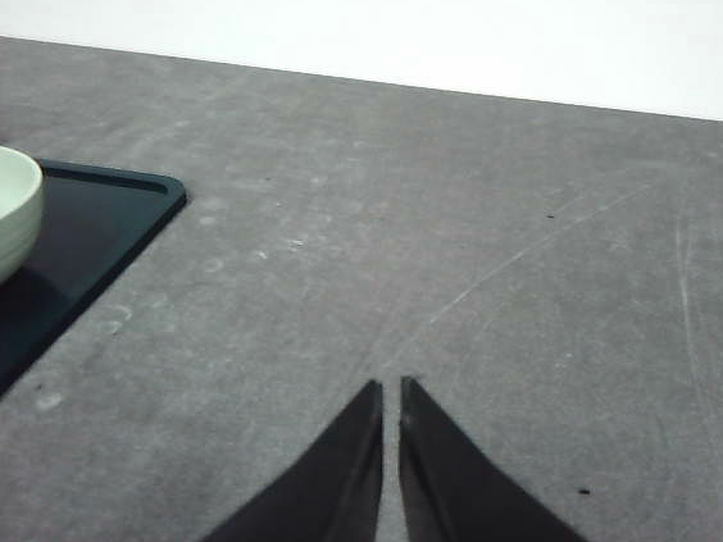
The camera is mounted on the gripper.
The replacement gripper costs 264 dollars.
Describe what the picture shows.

A dark gripper points out over a scuffed grey surface, with part of a pale green bowl on a dark tray at the left and a white background behind.

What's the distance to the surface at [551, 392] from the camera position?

I'd estimate 289 mm.

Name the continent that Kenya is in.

Africa

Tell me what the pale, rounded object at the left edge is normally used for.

It looks like a bowl, which is normally used for holding food.

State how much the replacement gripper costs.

The replacement gripper costs 264 dollars.

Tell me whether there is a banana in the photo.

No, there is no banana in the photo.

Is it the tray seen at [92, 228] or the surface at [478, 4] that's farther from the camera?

I'd go with the surface at [478, 4].

